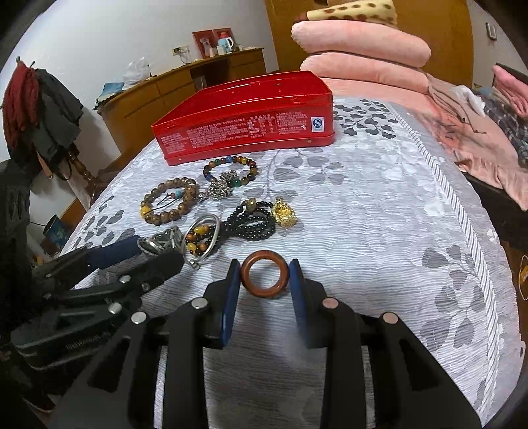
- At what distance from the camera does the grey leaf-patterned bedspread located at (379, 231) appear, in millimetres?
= 140
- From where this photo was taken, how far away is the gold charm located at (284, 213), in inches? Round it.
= 6
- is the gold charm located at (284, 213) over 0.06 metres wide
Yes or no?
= No.
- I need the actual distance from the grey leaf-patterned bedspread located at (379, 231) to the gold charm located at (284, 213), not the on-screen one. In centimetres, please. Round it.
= 8
